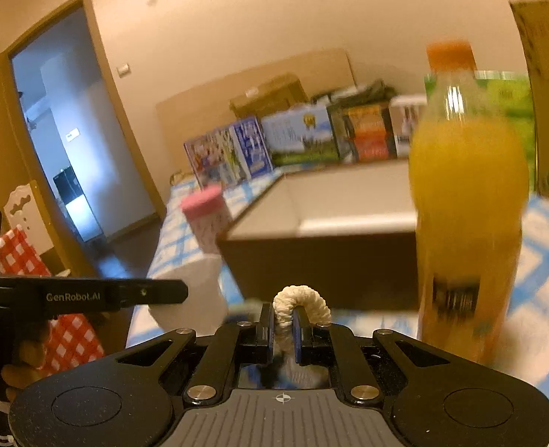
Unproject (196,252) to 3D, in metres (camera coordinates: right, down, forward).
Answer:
(-0.177, 0.065, 0.613)

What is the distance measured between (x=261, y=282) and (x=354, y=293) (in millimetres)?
119

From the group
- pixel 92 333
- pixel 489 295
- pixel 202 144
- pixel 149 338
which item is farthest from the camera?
pixel 202 144

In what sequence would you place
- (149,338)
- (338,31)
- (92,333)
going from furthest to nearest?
(338,31) → (92,333) → (149,338)

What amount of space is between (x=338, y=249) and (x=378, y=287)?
0.211ft

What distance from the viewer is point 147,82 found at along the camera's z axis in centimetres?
150.7

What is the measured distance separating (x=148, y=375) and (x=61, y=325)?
796mm

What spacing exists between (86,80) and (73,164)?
0.934m

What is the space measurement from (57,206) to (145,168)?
812 millimetres

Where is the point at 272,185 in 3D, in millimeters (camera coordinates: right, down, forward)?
(-3, -69, 506)

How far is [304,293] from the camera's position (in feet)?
0.475

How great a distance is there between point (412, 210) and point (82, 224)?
11.096ft

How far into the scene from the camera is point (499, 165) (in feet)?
0.371

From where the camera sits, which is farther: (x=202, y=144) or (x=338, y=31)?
(x=338, y=31)

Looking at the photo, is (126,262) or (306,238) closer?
(306,238)

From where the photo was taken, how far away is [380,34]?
127.6 cm

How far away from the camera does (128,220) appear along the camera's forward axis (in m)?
2.832

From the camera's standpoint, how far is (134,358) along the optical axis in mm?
73

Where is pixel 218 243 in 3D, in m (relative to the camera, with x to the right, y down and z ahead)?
(-0.071, 0.024, 0.350)

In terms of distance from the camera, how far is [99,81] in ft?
7.254

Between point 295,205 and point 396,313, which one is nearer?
point 396,313

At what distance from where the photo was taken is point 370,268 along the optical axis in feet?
0.897

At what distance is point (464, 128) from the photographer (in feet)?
0.409
